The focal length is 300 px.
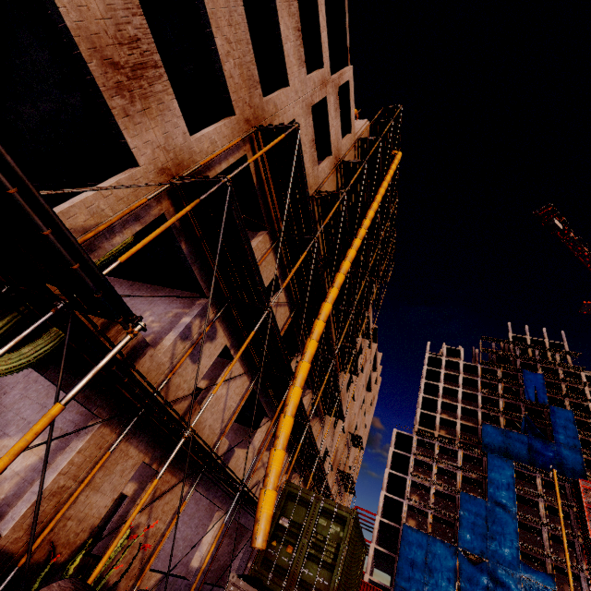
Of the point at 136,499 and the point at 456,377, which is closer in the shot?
the point at 136,499

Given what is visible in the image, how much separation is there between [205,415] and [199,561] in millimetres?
5880

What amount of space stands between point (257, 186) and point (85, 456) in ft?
29.7

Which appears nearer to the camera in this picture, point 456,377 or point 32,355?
point 32,355

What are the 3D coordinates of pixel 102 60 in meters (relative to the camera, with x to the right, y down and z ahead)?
(-3.59, -4.38, 5.51)

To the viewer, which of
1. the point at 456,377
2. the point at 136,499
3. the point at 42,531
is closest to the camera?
the point at 42,531

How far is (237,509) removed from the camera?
12.3 meters

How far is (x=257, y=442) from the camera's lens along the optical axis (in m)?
13.6

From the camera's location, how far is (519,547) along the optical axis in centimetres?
4422

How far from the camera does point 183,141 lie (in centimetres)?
741

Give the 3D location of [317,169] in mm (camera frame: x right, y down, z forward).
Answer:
(1107, -6428, 15070)

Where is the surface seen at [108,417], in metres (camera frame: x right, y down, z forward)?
(-4.23, 2.77, 6.69)

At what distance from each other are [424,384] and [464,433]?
12841 mm

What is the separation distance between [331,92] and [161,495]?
1835 centimetres

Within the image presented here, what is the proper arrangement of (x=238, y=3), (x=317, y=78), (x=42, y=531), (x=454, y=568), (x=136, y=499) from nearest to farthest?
(x=42, y=531)
(x=238, y=3)
(x=136, y=499)
(x=317, y=78)
(x=454, y=568)

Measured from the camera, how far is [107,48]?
18.2 ft

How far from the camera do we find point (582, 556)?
46406 mm

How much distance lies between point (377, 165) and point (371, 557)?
58467 mm

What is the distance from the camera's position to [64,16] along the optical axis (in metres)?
4.89

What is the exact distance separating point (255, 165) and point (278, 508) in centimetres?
1150

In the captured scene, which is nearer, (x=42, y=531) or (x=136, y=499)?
(x=42, y=531)

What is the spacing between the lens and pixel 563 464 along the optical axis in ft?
176

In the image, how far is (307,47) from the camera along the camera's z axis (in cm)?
1419
